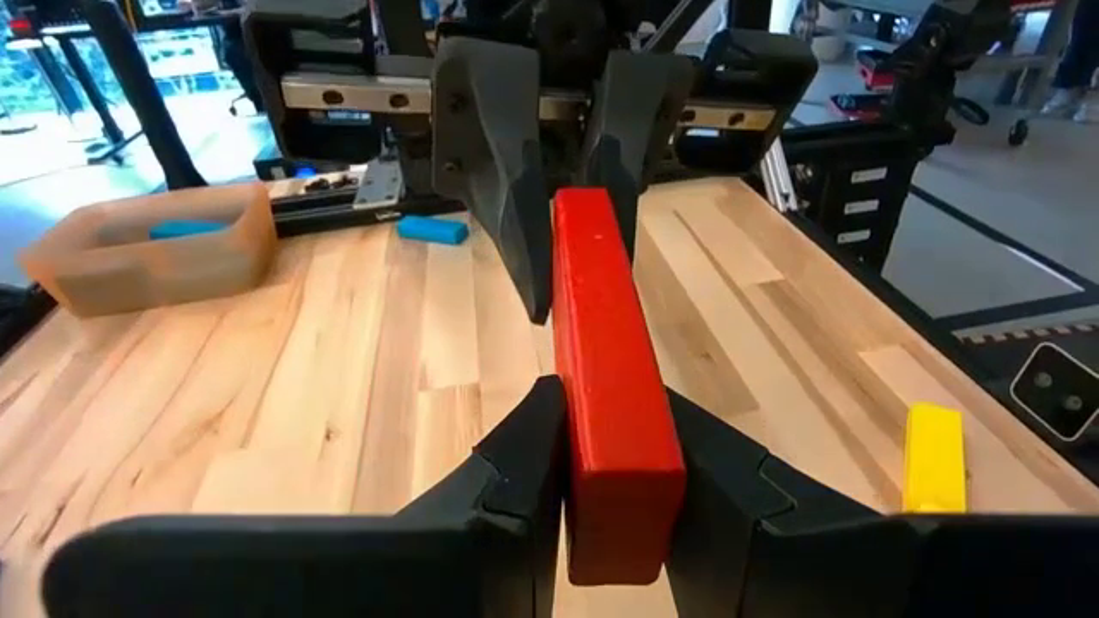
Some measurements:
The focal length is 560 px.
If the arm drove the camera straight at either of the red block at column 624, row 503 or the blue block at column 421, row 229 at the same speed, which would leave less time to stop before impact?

The red block

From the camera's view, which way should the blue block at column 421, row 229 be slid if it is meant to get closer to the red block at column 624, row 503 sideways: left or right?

Right

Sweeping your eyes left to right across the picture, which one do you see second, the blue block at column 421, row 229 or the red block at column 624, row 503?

The red block

